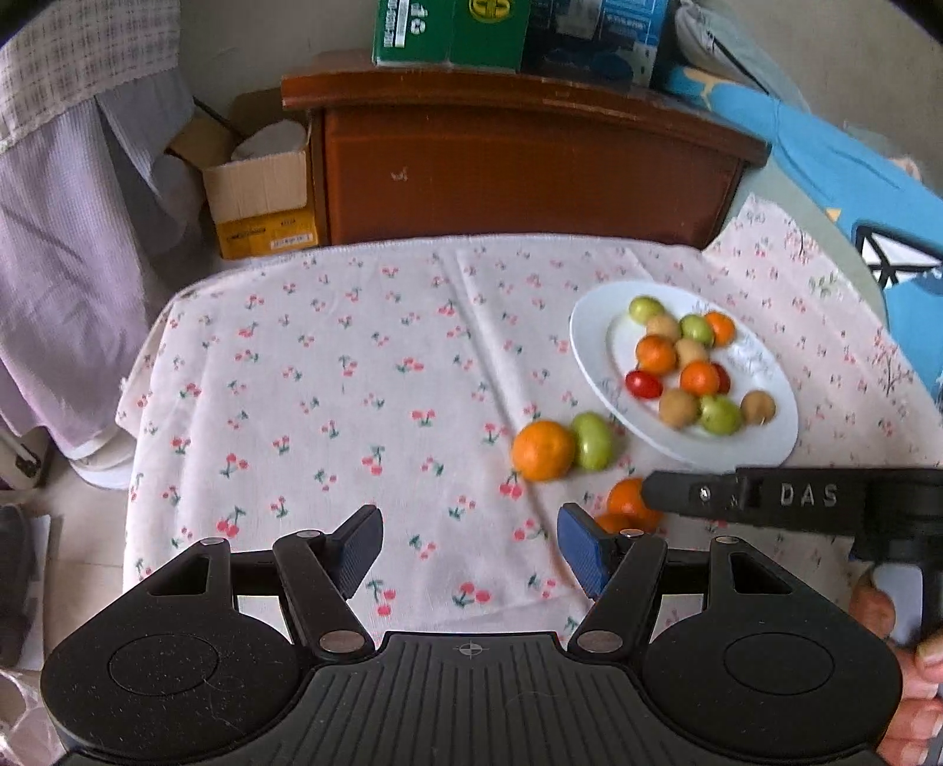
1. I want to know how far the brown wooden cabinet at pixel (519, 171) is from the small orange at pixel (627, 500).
11.9 inches
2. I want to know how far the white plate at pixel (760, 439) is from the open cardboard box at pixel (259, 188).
21.5 inches
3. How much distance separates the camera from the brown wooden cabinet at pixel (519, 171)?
14.1 inches
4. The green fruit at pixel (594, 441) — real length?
1.4 inches
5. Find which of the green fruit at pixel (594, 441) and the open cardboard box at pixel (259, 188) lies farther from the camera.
the open cardboard box
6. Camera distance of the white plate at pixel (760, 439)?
10.7 inches
